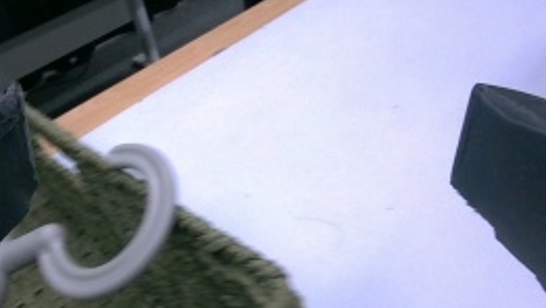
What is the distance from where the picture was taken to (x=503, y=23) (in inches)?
19.91

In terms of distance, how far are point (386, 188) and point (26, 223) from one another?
0.889 feet

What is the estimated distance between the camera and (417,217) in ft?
1.020

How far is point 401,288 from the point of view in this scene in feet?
0.893

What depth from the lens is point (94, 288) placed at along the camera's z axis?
155 mm

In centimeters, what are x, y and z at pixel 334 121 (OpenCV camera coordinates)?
(5.2, -2.9, 40.4)

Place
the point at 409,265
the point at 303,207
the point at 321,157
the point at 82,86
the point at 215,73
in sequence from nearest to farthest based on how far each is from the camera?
the point at 409,265 < the point at 303,207 < the point at 321,157 < the point at 215,73 < the point at 82,86

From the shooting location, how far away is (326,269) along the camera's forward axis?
0.286 m

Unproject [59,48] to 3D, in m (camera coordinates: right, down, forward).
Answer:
(-0.826, -0.406, 1.634)

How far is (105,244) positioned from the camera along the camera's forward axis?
0.285 m

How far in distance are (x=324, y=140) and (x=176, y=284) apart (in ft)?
0.671

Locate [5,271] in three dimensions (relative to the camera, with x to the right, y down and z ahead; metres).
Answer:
(-0.110, 0.049, 0.176)

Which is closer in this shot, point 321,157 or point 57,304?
point 57,304

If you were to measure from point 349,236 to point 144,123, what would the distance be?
0.236 m

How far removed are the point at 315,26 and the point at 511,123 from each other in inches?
20.12

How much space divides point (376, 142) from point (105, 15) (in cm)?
165.4

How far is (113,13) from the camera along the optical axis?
176.1cm

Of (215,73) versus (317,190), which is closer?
(317,190)

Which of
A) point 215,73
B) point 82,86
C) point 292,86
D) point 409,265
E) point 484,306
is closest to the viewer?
point 484,306

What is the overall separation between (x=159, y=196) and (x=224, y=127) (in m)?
0.255

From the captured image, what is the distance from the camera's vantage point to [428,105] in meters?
0.406

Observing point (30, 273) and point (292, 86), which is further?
point (292, 86)

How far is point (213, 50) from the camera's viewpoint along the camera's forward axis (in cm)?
57.7
